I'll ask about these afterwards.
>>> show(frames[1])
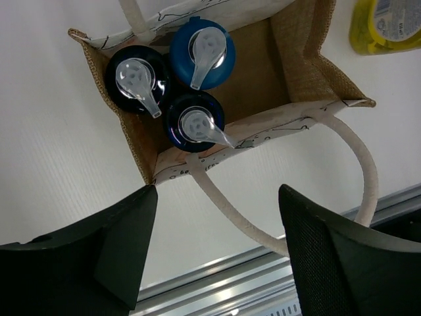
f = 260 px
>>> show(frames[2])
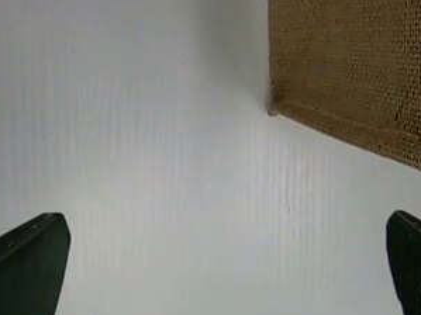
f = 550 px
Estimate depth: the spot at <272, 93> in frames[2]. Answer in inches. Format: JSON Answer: {"result_in": 12.8}
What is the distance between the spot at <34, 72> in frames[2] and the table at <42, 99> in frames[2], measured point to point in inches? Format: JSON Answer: {"result_in": 0.6}
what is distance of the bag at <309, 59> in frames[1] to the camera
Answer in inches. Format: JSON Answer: {"result_in": 8.9}
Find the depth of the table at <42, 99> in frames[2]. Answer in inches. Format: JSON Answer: {"result_in": 11.8}
